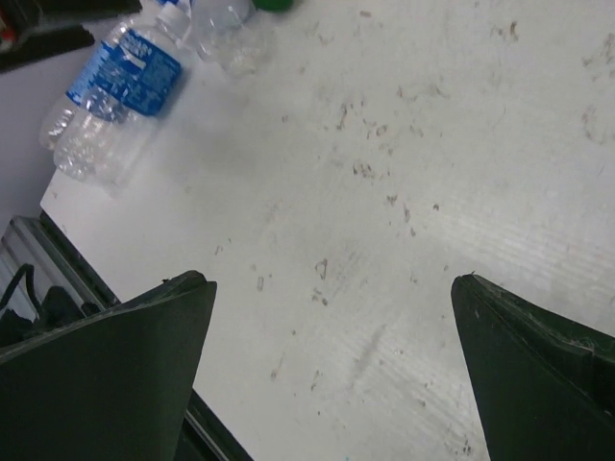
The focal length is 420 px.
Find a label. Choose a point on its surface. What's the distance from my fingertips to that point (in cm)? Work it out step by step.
Where the fingertips would meet: at (331, 281), depth ~ 14.9 cm
Label: at (140, 72), depth ~ 42.8 cm
Forward = object depth - fingertip depth = 42.8 - 14.9 = 27.9 cm
Right of the fingertips ~ -20.3 cm
Down from the fingertips ~ -18.1 cm
Straight-line distance = sqrt(forward**2 + right**2 + down**2) = sqrt(27.9**2 + (-20.3)**2 + (-18.1)**2) = 39.0 cm
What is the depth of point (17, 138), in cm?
56.5
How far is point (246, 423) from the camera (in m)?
0.314
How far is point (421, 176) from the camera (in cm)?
28.6
